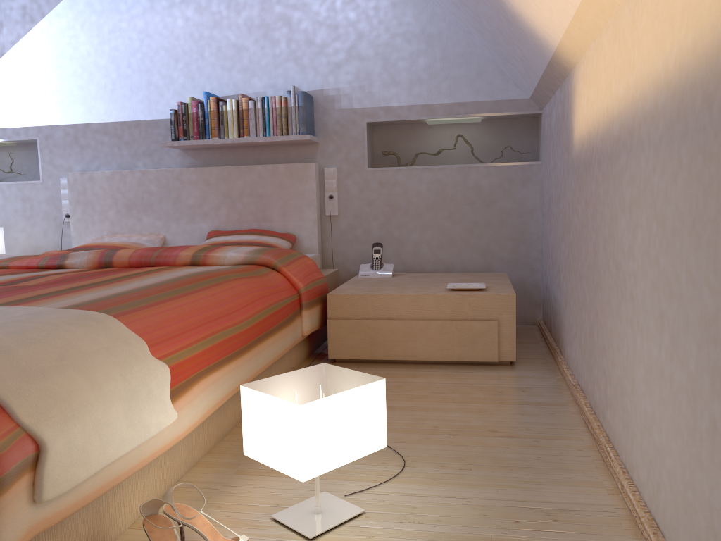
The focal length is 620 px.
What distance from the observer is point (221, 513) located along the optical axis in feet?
5.03

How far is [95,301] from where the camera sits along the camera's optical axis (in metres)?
1.75

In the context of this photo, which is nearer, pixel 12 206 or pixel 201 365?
pixel 201 365

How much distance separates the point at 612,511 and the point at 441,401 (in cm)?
91

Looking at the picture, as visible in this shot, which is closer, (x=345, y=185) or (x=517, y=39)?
(x=517, y=39)

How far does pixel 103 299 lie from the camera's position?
1.80 metres

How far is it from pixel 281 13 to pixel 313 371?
111 inches

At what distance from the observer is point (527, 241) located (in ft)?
11.9

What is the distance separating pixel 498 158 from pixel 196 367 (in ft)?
8.95

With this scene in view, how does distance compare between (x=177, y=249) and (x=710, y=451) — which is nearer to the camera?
(x=710, y=451)

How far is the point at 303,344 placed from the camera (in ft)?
9.77

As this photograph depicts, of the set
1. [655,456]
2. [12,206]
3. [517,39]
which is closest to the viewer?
[655,456]

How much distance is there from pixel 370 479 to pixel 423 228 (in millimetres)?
2225

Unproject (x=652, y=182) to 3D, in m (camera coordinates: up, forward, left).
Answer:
(0.19, 1.35, -0.63)

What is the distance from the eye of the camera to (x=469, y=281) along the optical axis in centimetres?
323

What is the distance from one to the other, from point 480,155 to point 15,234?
3.14 metres

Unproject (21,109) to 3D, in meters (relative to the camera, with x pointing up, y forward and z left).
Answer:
(1.06, 4.12, 2.24)

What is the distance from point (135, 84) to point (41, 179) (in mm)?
920

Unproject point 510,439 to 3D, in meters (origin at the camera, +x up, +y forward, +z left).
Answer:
(-0.53, 1.95, -0.47)

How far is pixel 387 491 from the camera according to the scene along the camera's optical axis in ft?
5.33

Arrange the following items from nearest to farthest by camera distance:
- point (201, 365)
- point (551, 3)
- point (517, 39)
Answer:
1. point (201, 365)
2. point (551, 3)
3. point (517, 39)

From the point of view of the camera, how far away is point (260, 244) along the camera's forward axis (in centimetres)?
349

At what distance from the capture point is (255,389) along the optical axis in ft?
4.89
